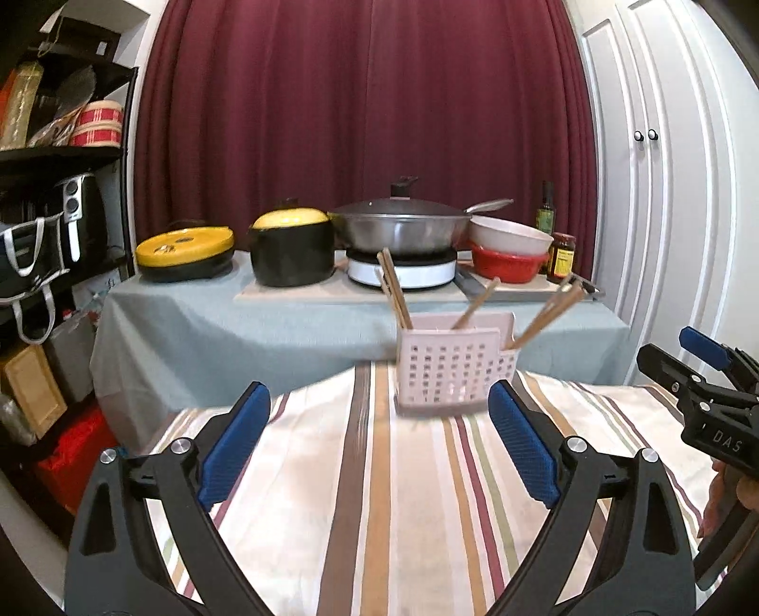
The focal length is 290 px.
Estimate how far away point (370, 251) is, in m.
0.591
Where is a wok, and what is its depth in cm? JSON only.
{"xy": [409, 227], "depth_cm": 53.1}
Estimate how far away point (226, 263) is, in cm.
71.2
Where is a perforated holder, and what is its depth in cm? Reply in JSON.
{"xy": [446, 368], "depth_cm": 39.5}
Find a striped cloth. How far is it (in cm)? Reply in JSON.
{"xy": [356, 508], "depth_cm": 27.3}
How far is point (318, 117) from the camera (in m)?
0.856
